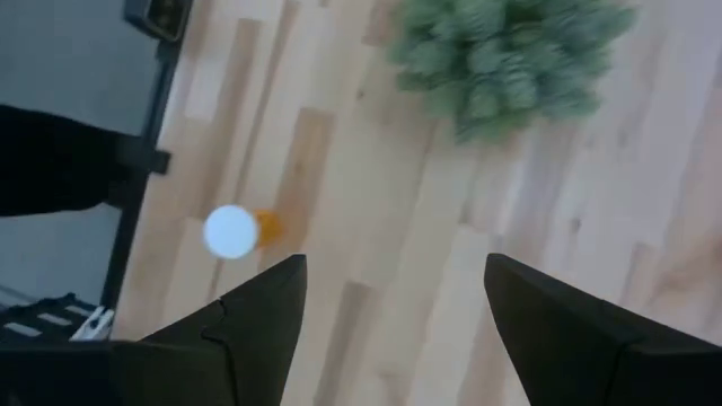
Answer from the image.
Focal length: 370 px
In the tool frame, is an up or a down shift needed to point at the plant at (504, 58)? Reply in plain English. In gripper coordinates, pointing straight at the plant at (504, 58) requires the gripper to move up.
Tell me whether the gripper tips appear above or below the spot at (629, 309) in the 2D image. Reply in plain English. The gripper tips appear above the spot at (629, 309) in the 2D image.
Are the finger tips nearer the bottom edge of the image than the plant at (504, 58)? Yes.
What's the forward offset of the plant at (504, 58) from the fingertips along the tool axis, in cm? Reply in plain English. Only counting the approach direction, the plant at (504, 58) is forward of the fingertip plane by 14.7 cm.
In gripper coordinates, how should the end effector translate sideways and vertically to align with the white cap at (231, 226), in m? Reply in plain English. The alignment correction needed for the white cap at (231, 226) in the gripper's frame is 0.122 m left and 0.071 m down.
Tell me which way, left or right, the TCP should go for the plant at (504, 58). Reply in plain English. To bring the tool in line with the plant at (504, 58), nudge it right.
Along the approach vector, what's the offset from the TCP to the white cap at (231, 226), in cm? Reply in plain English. Counting only the direction the gripper points, the white cap at (231, 226) is ahead of the jaw tips by 18.9 cm.
